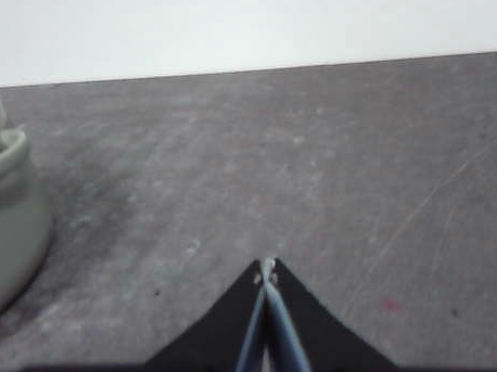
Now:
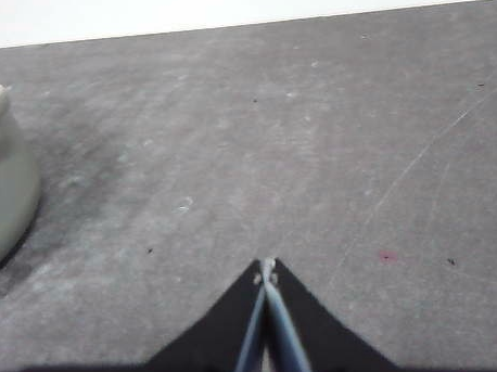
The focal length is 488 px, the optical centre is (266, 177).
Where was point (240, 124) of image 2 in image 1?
[247, 168]
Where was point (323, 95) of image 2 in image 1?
[329, 142]
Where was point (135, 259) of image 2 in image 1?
[142, 301]
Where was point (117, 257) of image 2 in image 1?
[125, 298]
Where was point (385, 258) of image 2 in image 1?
[389, 307]
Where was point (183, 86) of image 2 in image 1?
[193, 128]
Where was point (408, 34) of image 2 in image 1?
[411, 83]
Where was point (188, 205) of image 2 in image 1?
[195, 248]
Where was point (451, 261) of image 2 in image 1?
[454, 312]
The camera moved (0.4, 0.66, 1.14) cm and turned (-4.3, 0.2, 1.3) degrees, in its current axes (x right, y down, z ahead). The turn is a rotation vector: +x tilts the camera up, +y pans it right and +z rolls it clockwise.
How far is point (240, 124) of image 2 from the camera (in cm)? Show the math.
In image 1: (247, 168)
Lens distortion: small
With the camera's turn undone = (247, 168) rotated by (4.3, -0.2, -1.3) degrees = (245, 132)
Shift in y = 132 - 124 = 8 px, too small to triangulate
Depth: about 48.3 cm
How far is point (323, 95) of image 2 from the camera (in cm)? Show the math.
In image 1: (329, 142)
Lens distortion: small
With the camera's turn undone = (329, 142) rotated by (4.3, -0.2, -1.3) degrees = (327, 104)
Shift in y = 104 - 95 = 9 px, too small to triangulate
Depth: about 50.7 cm
